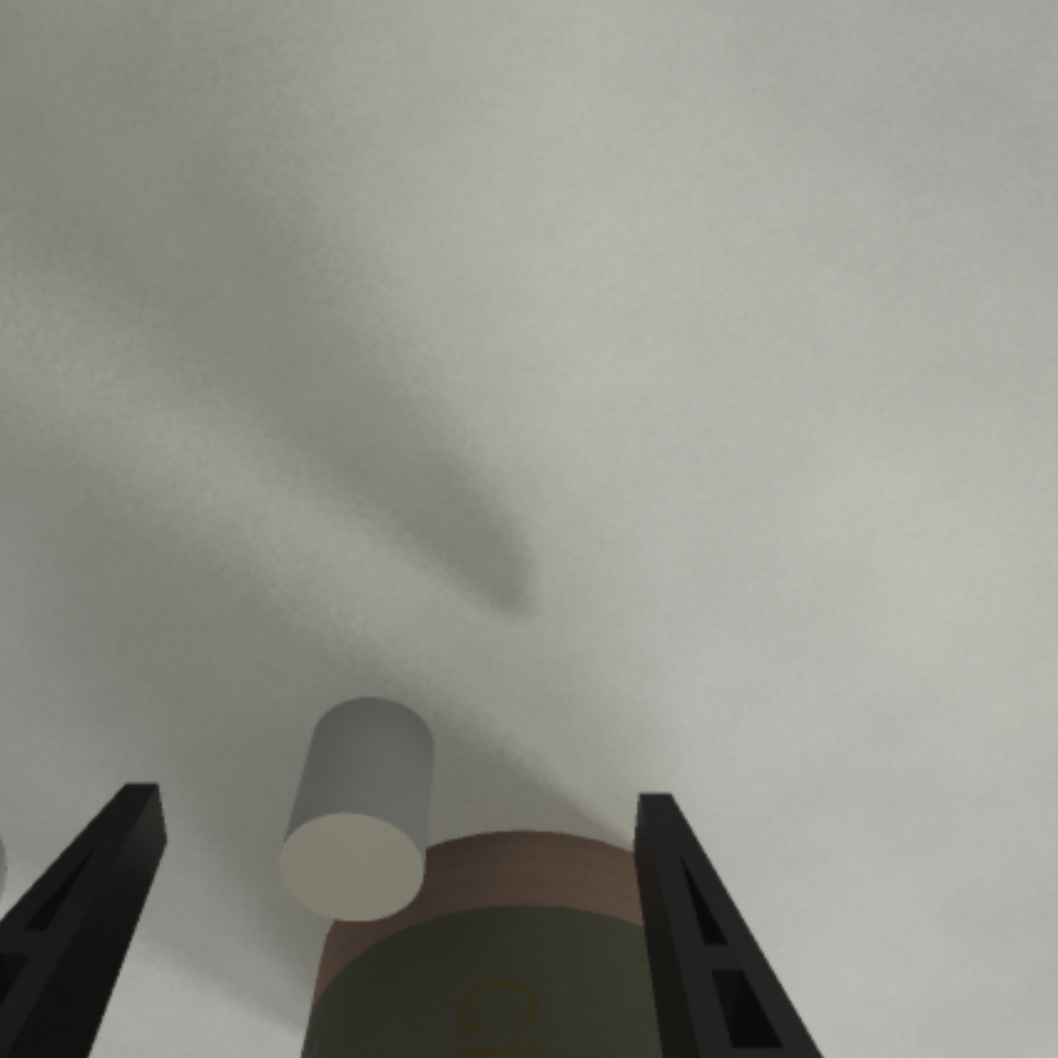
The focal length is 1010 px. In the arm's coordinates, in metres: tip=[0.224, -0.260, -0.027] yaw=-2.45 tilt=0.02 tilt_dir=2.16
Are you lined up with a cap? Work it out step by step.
Cap: pixel (362, 812)
Spot straight below the gripper: (417, 675)
Offset right in the picture ≈ -0.005 m
Offset up in the picture ≈ -0.003 m
Picture right, in the arm's axes = (cos(yaw), sin(yaw)) = (cos(-2.45), sin(-2.45)) = (-0.770, -0.638)
Picture up, in the arm's axes = (-sin(yaw), cos(yaw)) = (0.638, -0.770)
Move = offset right · picture right + offset up · picture up = -0.005 · (-0.770, -0.638) + (-0.003) · (0.638, -0.770) = (0.002, 0.005) m
Target = tip + move = (0.224, -0.260) + (0.002, 0.005) = (0.226, -0.255) m
Distance to move = √(0.002² + 0.005²) = 0.005 m
Lined up (within 0.02 m)? 0.005 < 0.02, so yes
